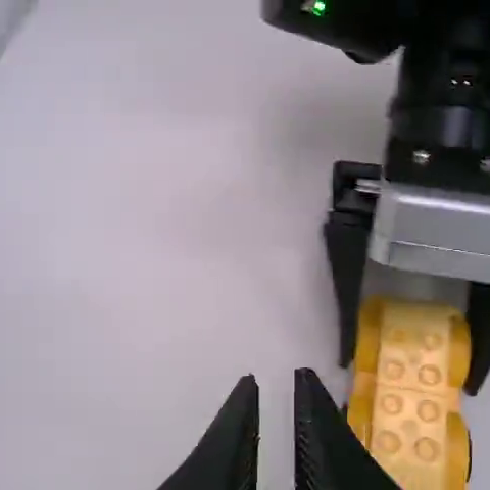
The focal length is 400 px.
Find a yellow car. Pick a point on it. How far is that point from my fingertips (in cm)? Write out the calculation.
Where the fingertips would meet: pixel (278, 393), depth ≈ 9.5 cm
Yellow car: pixel (411, 398), depth ≈ 18.0 cm
Ahead = object depth − fingertip depth = 18.0 − 9.5 = 8.5 cm
Right of the fingertips ≈ 6.1 cm
Down from the fingertips ≈ 3.4 cm
Distance = √(ahead² + right² + down²) = √(8.5² + 6.1² + 3.4²) = 11.0 cm
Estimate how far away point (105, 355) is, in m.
0.248
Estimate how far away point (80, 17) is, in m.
0.370
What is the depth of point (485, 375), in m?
0.192
